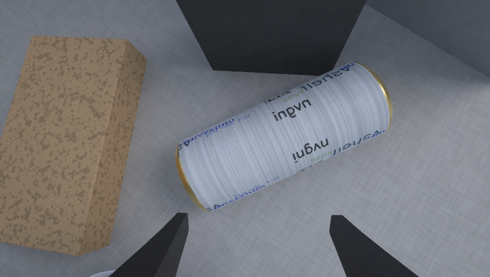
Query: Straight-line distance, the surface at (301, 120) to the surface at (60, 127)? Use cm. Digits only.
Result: 17
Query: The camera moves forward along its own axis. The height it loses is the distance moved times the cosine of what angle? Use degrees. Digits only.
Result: 13
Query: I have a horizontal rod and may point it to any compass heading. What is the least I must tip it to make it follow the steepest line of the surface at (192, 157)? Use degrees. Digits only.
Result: 15
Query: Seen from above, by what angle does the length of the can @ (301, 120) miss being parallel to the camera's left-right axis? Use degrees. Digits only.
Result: 24
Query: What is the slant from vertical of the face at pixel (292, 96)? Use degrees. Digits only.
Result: 51
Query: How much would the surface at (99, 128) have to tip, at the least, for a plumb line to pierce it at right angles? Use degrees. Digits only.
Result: 0
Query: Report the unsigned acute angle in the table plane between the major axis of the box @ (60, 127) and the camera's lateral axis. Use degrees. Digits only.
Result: 83
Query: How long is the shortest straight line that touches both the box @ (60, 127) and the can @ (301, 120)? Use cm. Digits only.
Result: 6
